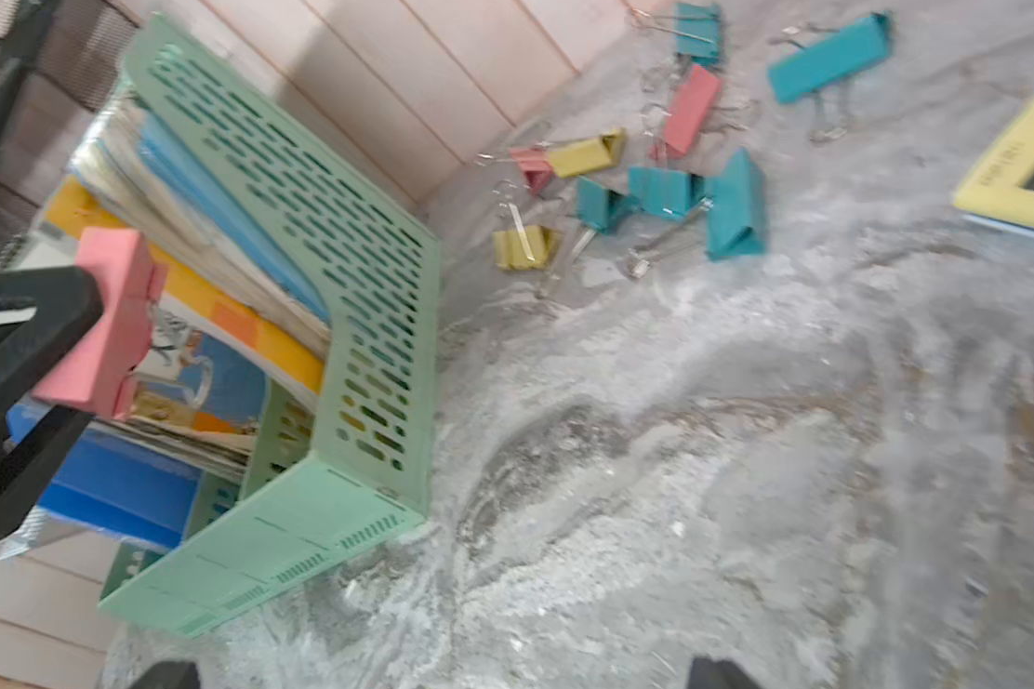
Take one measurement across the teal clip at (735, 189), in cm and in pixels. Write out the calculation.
Actual size ≈ 5.4 cm
Opposite edges: (735, 152), (735, 256)
Apparent size = 256 − 152 = 104 px
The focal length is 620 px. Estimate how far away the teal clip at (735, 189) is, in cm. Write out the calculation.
Depth = focal length × actual size / apparent size = 620 × 5.4 / 104 = 32.2 cm
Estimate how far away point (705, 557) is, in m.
0.25
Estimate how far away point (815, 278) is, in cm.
27.7
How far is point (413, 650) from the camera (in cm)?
35.6
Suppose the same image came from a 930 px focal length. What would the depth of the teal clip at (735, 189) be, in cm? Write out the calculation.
Depth = focal length × actual size / apparent size = 930 × 5.4 / 104 = 48.3 cm
